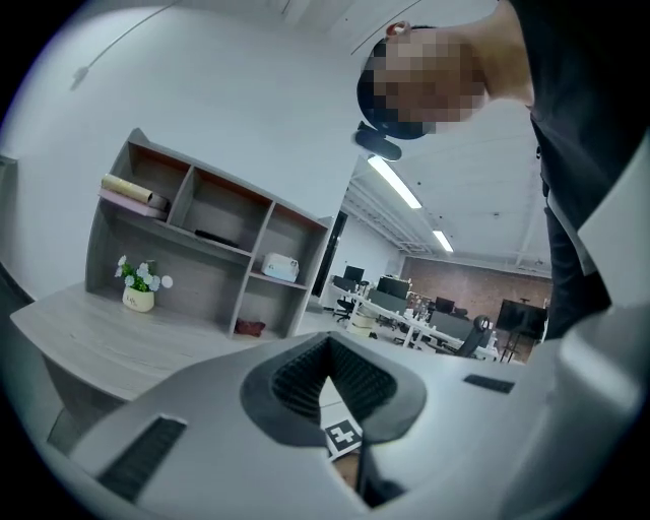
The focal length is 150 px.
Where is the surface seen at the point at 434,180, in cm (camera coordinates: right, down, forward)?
(155.0, -117.3, 178.4)

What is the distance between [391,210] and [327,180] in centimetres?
279.8

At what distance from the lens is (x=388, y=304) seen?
2.260 meters

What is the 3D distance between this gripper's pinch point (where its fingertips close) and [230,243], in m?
0.488

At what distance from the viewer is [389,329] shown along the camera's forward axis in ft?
10.945

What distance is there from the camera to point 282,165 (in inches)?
22.82

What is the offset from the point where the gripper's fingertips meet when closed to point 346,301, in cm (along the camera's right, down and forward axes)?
(47.8, 88.2, 342.5)

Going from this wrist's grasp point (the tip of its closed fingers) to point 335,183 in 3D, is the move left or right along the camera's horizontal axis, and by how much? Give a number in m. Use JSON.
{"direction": "right", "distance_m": 0.040}

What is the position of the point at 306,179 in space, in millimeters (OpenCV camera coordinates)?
(-91, -377, 646)

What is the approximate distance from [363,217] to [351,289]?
1.761 metres

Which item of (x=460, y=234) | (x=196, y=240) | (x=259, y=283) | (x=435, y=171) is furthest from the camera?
(x=460, y=234)

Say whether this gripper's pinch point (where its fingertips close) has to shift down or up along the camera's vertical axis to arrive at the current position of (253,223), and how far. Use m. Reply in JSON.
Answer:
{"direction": "up", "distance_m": 0.202}

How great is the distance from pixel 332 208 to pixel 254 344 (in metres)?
0.700

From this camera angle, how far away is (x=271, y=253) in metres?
0.572

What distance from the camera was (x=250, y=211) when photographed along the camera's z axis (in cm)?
54.8

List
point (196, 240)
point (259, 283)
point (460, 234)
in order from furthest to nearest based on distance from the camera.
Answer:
point (460, 234) > point (259, 283) > point (196, 240)

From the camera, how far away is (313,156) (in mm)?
643

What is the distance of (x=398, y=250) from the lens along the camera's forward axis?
4640 millimetres

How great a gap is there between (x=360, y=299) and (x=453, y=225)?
2.525 metres

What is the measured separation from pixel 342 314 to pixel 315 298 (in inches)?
29.94

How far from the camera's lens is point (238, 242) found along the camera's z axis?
54.3cm

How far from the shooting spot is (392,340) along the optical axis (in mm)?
2680

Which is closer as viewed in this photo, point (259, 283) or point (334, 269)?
point (259, 283)

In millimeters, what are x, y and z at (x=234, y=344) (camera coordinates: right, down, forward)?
(-325, 294, 455)

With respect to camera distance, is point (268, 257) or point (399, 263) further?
point (399, 263)

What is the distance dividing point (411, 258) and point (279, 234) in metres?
5.068
